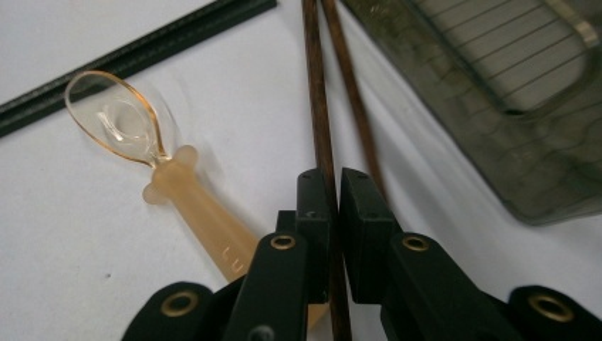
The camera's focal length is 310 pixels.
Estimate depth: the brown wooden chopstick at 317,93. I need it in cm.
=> 13.5 cm
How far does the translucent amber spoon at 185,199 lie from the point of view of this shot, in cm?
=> 11.3 cm
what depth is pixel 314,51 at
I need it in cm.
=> 14.4 cm
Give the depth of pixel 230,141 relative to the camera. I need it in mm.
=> 130 mm
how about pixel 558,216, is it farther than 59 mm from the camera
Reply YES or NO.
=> YES
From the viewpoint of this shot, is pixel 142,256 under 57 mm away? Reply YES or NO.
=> NO
